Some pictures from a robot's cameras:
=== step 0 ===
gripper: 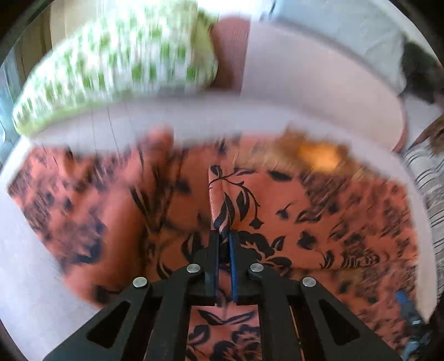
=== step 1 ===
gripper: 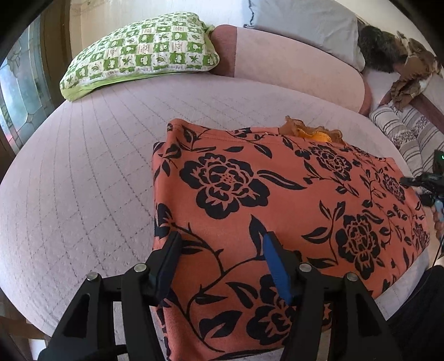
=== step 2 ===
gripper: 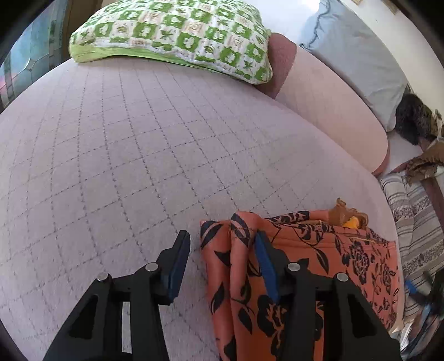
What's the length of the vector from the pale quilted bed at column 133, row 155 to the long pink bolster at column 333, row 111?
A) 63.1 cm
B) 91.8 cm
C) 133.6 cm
A
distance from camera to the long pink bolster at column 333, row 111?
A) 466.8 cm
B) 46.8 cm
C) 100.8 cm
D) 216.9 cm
B
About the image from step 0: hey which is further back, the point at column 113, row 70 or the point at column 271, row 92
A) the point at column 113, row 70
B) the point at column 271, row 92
B
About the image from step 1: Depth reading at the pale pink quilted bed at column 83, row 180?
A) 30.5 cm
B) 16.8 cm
B
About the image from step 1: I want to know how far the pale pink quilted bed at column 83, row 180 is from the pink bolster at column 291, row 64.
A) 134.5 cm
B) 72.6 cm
B
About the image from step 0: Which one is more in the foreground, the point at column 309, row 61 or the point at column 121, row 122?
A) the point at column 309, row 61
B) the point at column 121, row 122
B
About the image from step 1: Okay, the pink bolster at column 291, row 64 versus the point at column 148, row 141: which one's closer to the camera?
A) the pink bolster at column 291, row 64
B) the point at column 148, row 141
B
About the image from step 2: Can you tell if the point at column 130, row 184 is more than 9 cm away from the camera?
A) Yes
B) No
A
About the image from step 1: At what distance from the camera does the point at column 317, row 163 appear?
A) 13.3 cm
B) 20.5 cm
B
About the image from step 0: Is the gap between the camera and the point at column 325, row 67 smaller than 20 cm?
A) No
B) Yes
A
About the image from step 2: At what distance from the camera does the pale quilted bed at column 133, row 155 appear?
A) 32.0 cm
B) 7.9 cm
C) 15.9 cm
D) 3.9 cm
C
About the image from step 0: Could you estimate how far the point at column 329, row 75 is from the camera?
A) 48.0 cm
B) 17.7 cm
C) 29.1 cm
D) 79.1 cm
C
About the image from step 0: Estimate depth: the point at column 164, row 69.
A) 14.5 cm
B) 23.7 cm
B
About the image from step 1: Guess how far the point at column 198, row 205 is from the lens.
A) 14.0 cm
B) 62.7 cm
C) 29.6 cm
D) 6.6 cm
A
